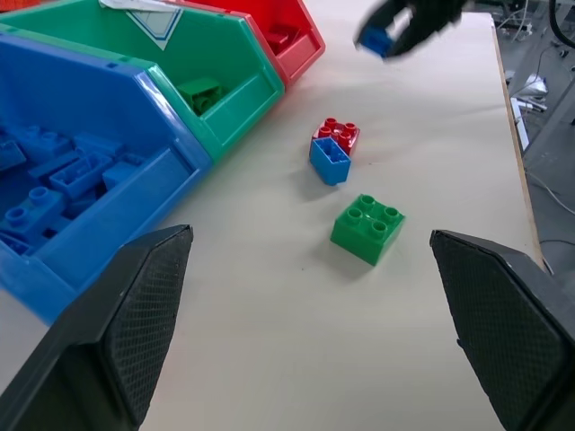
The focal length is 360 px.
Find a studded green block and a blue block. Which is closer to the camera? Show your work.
Studded green block: at (368, 226), depth ≈ 20.6 cm
Blue block: at (330, 161), depth ≈ 24.4 cm
Depths: 20.6 < 24.4
Answer: studded green block
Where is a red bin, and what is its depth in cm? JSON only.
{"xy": [282, 24], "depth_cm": 37.2}
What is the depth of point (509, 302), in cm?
6.8
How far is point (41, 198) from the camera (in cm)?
18.6
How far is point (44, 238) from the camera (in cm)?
18.5
